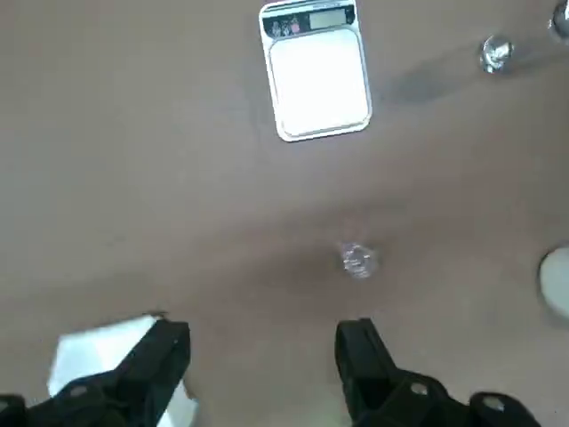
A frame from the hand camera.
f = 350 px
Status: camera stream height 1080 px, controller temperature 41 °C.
Tell me the distance from the camera to the surface at [284, 323]. Answer in centimeters.
61.9 centimetres

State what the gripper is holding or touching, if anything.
The gripper's black fingers are open with nothing held between them.

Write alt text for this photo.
A robot gripper's view of a brownish surface with a small digital scale, clear shiny objects and white items spread around.

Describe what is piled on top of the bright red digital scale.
The digital scale is silver and white with a black panel rather than red, and nothing is piled on it.

Let me know the depth of the surface at [321, 157]. Answer in centimeters.
57.2 centimetres

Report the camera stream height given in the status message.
1080 px

does the spot at [358, 259] sit closer to the lens than the scale at [316, 76] does
no

If I'm looking through this camera, how far away is the surface at [491, 242] (centimeters)?
61.2 centimetres

